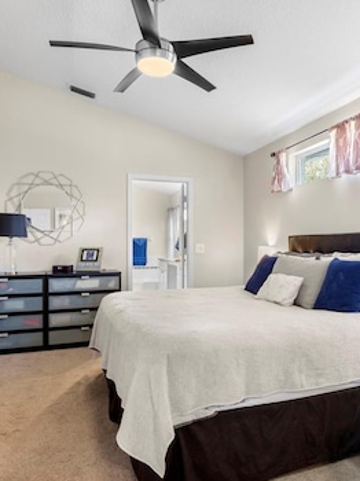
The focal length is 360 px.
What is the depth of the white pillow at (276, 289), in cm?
277.7
